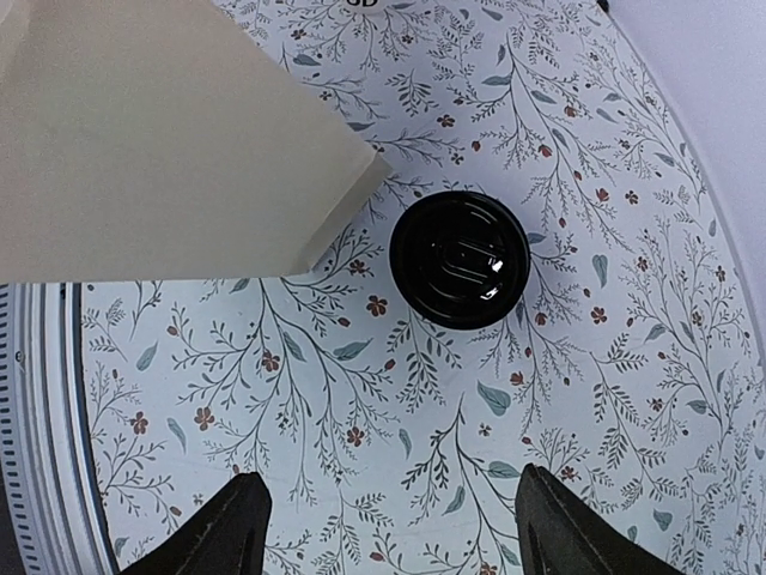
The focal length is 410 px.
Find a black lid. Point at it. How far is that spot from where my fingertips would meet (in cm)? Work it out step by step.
Where the fingertips would meet: pixel (390, 493), depth ≈ 9.3 cm
Black lid: pixel (459, 252), depth ≈ 26.2 cm
Forward = object depth − fingertip depth = 26.2 − 9.3 = 16.9 cm
Right of the fingertips ≈ 4.7 cm
Down from the fingertips ≈ -7.4 cm
Total distance = √(forward² + right² + down²) = √(16.9² + 4.7² + (-7.4)²) = 19.0 cm
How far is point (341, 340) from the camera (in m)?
0.318
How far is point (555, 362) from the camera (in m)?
0.321
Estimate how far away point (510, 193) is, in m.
0.361
